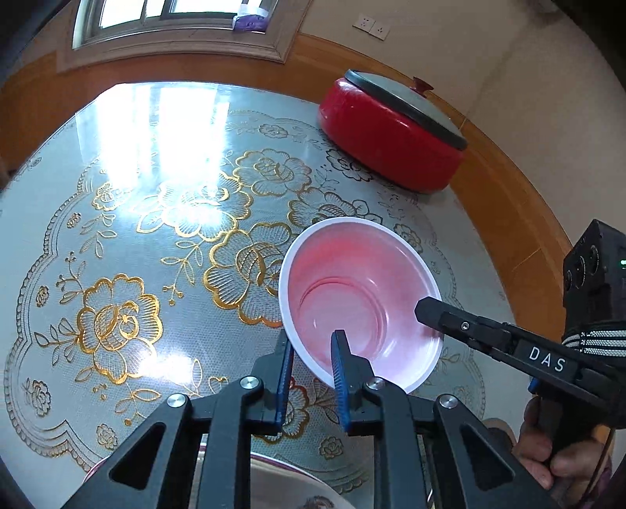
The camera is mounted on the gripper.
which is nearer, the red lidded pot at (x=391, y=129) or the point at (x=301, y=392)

The point at (x=301, y=392)

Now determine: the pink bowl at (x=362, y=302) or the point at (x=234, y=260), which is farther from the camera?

The point at (x=234, y=260)

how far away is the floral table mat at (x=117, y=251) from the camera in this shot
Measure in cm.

17.4 centimeters

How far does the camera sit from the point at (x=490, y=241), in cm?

100.5 centimeters

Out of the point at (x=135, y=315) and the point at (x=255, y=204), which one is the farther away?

The point at (x=255, y=204)

